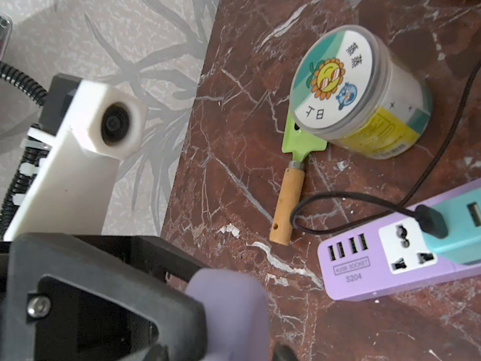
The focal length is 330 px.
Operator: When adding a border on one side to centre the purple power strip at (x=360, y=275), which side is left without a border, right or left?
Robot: left
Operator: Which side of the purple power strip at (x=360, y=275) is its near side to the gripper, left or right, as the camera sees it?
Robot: left
